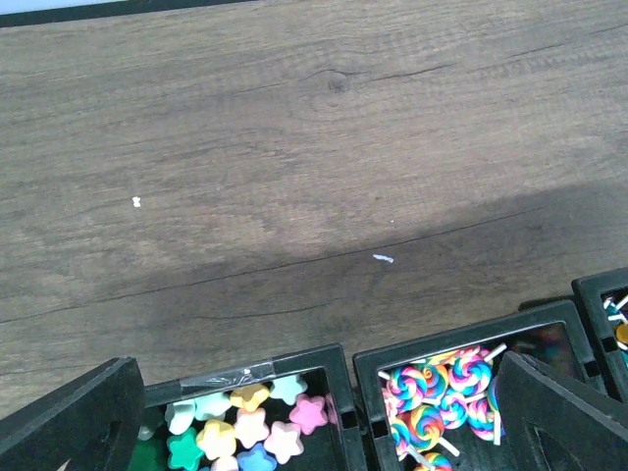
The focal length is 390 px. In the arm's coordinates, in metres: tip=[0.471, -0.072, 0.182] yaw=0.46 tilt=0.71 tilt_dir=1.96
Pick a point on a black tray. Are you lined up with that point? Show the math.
Black tray: at (531, 326)
Where the gripper would land, going straight down: (308, 363)
Error right in the image ≈ 0.113 m
Error up in the image ≈ 0.017 m
Image right, in the arm's axes = (cos(yaw), sin(yaw)) = (cos(0.46), sin(0.46)) = (0.896, 0.444)
Image up, in the arm's axes = (-sin(yaw), cos(yaw)) = (-0.444, 0.896)
Move = error right * image right + error up * image up = 0.113 * (0.896, 0.444) + 0.017 * (-0.444, 0.896) = (0.094, 0.065) m
Goal = tip + move = (0.471, -0.072) + (0.094, 0.065) = (0.565, -0.007) m
Distance to move = sqrt(0.094^2 + 0.065^2) = 0.114 m
Lined up (within 0.02 m)? 0.114 >= 0.02, so no
